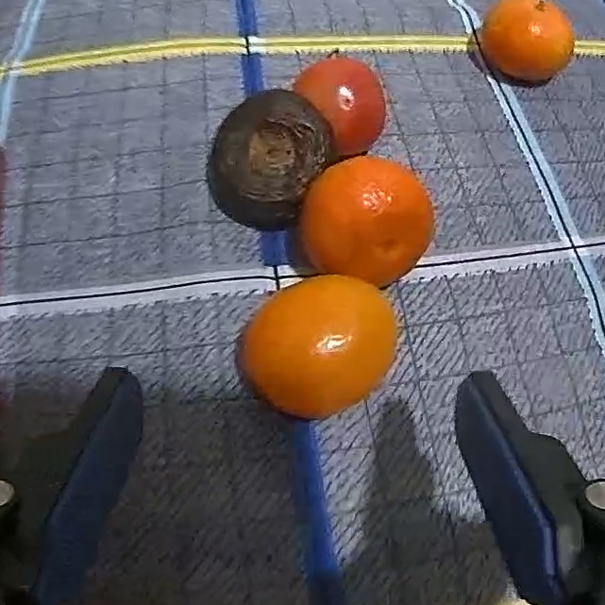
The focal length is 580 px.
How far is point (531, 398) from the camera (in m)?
0.156
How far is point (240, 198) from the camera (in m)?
0.174
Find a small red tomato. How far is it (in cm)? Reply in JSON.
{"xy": [339, 87], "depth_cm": 18.4}
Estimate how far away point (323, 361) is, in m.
0.132
